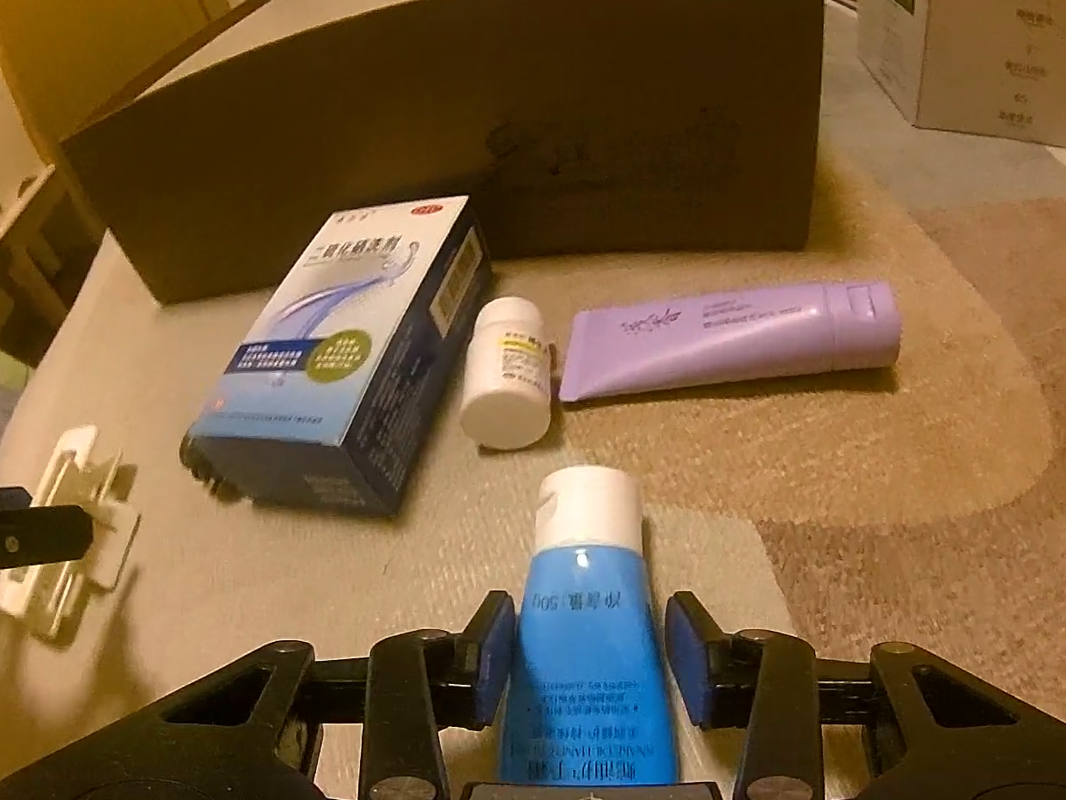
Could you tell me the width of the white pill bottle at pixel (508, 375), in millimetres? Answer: 26 millimetres.
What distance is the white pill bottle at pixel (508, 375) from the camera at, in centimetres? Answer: 18.6 centimetres.
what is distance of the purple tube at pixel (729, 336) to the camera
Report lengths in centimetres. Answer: 19.3 centimetres.
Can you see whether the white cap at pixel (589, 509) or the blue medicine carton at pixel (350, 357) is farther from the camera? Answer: The blue medicine carton.
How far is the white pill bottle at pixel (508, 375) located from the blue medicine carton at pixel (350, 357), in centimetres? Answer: 4.8 centimetres.
